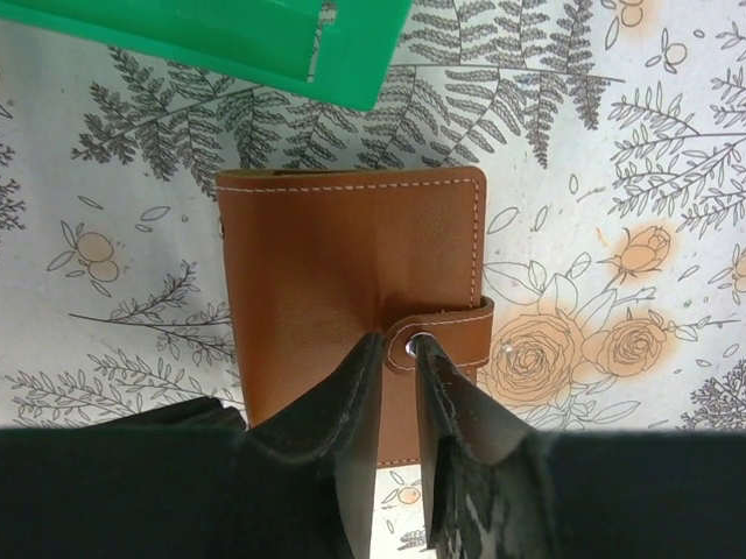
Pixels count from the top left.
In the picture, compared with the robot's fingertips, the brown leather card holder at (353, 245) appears higher.
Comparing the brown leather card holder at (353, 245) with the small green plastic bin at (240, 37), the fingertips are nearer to the brown leather card holder.
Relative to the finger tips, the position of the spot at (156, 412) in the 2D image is lower.
